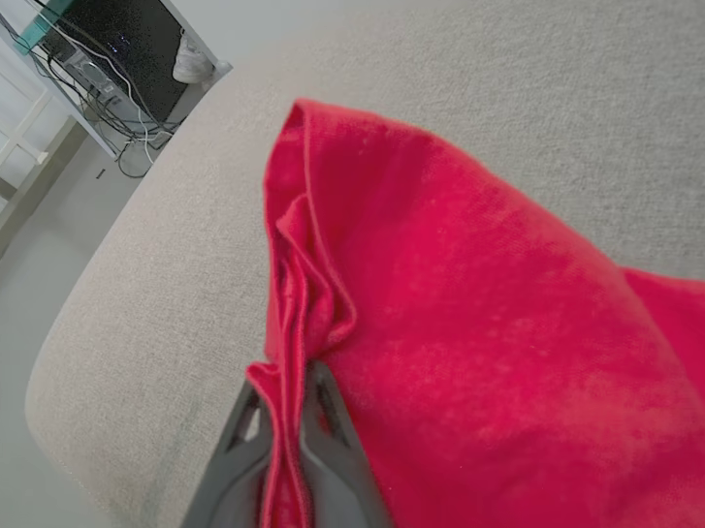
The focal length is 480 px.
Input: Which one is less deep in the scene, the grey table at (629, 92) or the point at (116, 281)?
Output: the grey table at (629, 92)
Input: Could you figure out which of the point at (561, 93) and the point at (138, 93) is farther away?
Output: the point at (138, 93)
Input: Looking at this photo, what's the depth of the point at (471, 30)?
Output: 366 mm
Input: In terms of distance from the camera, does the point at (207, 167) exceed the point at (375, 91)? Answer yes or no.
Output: yes
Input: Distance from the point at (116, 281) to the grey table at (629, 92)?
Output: 408 mm
